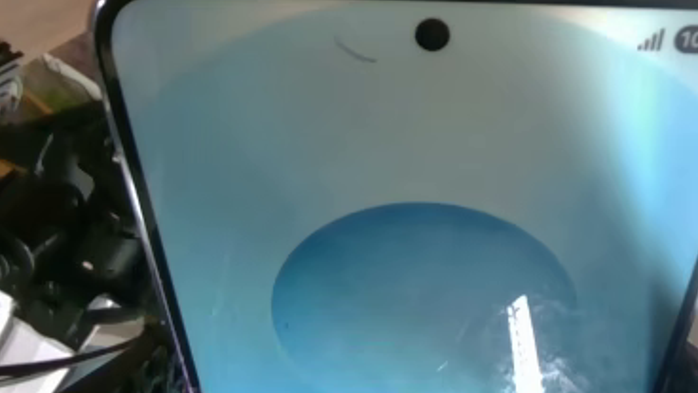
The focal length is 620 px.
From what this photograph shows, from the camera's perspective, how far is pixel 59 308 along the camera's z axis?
479mm

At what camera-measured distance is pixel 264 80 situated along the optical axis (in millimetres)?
66

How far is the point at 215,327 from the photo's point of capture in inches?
3.40

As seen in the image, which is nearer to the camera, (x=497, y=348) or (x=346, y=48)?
(x=346, y=48)

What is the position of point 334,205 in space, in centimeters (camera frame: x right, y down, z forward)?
(-0.1, 0.1, 7.3)

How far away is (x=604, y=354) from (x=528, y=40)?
4.6 cm

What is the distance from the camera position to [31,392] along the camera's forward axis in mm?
590

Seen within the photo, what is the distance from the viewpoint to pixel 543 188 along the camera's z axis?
0.069 metres

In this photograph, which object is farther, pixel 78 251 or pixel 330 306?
pixel 78 251

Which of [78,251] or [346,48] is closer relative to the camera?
[346,48]

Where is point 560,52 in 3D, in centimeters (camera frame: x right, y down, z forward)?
(2.1, -1.4, 5.9)

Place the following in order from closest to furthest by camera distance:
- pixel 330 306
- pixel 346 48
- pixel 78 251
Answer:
1. pixel 346 48
2. pixel 330 306
3. pixel 78 251

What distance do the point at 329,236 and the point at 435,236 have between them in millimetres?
13

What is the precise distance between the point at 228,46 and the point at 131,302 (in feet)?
1.497

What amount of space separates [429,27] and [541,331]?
0.044m

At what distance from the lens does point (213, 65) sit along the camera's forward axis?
0.066 meters

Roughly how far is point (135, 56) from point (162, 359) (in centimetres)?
4.5

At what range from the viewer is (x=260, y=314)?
0.084 meters

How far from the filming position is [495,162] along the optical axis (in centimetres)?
6.8

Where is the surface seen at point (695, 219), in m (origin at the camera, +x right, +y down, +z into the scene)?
(0.040, 0.003, 0.067)

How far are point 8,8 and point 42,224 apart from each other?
0.200 meters

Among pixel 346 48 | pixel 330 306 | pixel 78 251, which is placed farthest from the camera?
pixel 78 251

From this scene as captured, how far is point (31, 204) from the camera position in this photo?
1.595 ft
